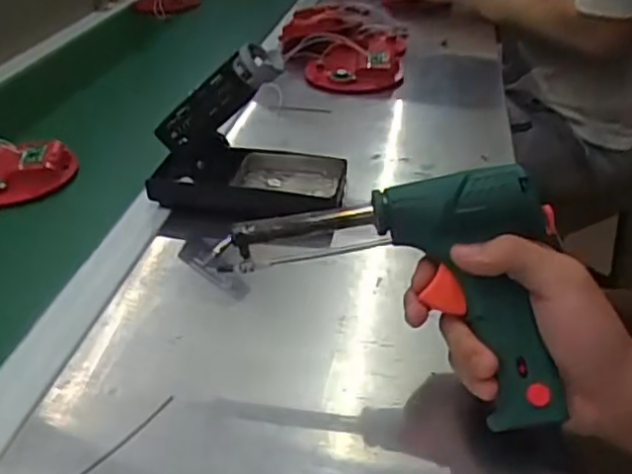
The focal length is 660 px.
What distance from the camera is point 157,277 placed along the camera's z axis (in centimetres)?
49.1

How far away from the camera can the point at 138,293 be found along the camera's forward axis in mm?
473

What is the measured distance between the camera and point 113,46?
2.831 ft

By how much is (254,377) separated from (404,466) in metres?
0.102

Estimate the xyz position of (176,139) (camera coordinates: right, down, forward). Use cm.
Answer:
(-12.3, -8.6, 57.3)

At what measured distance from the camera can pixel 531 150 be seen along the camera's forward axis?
1106 millimetres

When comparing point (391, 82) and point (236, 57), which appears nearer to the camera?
point (236, 57)

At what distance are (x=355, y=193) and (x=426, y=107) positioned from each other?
0.962 ft

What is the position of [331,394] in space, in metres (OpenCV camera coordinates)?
(0.009, 0.095, 0.397)

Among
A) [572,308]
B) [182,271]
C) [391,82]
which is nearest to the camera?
[572,308]

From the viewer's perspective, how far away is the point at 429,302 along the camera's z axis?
374 millimetres

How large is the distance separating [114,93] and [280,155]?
507 mm

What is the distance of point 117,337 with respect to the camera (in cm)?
43.3

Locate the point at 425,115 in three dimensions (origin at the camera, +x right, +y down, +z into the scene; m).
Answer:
(0.152, -0.170, 0.921)

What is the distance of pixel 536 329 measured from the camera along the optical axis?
1.152 feet

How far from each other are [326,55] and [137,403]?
616 millimetres

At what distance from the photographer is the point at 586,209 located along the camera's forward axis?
3.579ft

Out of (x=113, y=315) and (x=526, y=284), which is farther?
(x=113, y=315)

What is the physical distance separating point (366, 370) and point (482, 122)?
2.412ft

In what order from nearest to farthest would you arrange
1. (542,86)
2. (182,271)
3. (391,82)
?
1. (182,271)
2. (391,82)
3. (542,86)

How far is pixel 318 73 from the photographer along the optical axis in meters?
0.878

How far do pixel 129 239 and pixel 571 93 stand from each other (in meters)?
0.804

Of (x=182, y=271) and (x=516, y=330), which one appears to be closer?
(x=516, y=330)
